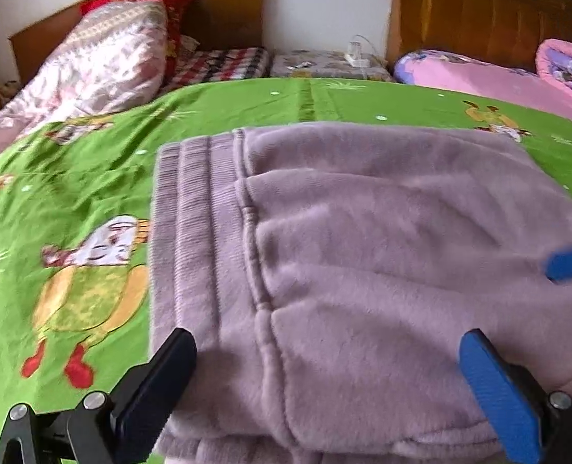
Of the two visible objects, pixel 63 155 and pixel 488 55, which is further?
pixel 488 55

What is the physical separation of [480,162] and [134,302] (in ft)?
0.801

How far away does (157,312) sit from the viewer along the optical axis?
12.1 centimetres

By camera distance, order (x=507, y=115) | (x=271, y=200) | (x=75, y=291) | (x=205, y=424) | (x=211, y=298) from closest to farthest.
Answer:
1. (x=205, y=424)
2. (x=211, y=298)
3. (x=271, y=200)
4. (x=75, y=291)
5. (x=507, y=115)

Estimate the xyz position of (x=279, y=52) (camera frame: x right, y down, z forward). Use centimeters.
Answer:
(-5.2, -84.2, 134.6)

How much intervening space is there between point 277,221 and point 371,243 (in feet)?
0.139

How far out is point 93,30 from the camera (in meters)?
0.888

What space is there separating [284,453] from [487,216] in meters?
0.157

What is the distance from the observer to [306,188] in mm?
156

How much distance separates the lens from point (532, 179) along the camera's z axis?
18.3 centimetres

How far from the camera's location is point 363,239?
136 mm

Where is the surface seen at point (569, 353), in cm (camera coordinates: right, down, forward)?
(12.0, 5.2, 9.1)

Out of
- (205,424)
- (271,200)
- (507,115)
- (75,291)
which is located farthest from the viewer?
(507,115)

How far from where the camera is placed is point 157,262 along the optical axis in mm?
135

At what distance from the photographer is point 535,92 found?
0.875m

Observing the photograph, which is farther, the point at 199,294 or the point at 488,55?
the point at 488,55

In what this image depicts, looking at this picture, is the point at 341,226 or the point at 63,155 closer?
the point at 341,226

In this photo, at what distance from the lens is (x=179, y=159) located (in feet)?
0.564

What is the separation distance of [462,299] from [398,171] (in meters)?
0.089

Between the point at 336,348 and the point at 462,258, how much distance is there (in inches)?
3.10

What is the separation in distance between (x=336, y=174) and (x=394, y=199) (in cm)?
3.2

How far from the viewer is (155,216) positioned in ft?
0.491

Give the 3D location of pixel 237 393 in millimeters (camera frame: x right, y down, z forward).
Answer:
(-17, 51, 92)
